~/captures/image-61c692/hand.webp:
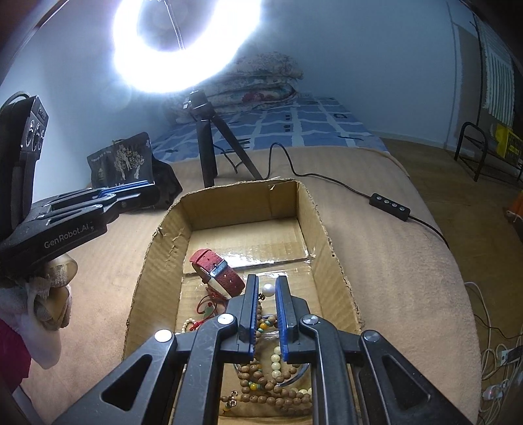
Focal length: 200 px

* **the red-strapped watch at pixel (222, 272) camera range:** 17 cm
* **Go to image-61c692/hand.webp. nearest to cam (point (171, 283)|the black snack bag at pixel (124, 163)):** point (171, 283)
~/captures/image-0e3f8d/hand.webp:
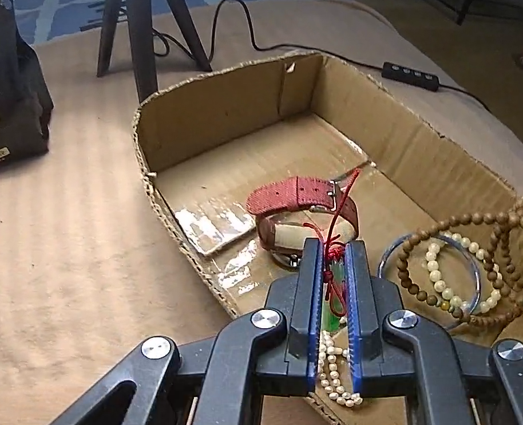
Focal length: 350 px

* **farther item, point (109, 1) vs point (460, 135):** point (460, 135)
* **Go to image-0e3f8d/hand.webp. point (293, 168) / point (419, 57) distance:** 31 cm
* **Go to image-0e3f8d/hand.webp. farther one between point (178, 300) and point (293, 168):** point (293, 168)
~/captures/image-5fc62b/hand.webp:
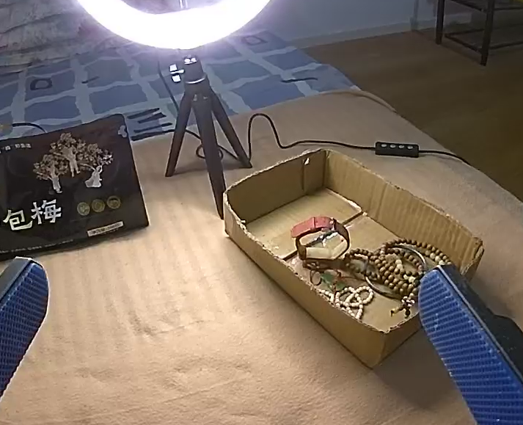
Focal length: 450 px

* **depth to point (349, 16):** 204 cm
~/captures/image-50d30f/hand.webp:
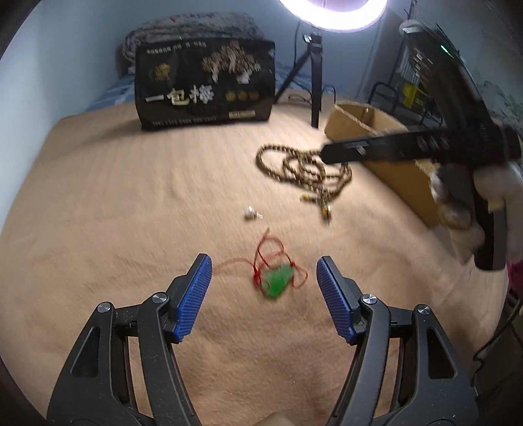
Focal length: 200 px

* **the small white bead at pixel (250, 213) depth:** 19 cm
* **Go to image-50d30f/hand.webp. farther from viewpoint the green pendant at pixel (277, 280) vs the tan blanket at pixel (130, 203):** the tan blanket
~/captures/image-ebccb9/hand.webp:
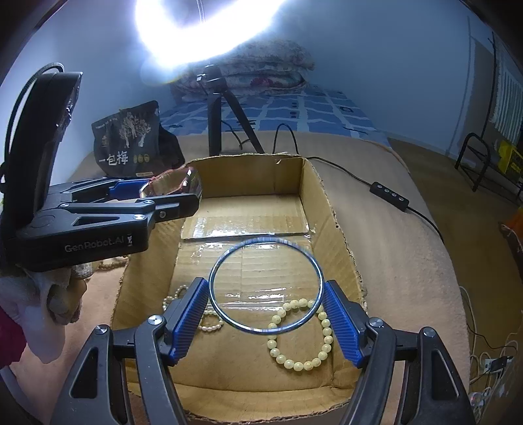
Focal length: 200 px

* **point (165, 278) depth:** 19 cm
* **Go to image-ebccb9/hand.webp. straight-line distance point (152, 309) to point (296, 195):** 23 cm
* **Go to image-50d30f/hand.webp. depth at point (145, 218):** 17 cm
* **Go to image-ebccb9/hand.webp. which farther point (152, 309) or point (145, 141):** point (145, 141)
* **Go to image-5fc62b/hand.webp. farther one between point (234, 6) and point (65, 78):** point (65, 78)
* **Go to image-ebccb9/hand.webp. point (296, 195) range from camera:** 28 cm
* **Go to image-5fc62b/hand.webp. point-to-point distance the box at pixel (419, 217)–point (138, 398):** 36 cm
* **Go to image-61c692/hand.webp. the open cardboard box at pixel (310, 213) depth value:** 22 cm
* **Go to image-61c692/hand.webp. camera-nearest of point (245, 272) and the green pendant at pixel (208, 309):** the green pendant at pixel (208, 309)
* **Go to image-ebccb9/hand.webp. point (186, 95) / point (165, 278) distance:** 114 cm
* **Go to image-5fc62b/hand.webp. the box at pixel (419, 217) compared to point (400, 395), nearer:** point (400, 395)
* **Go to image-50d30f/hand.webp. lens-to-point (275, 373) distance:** 11 cm
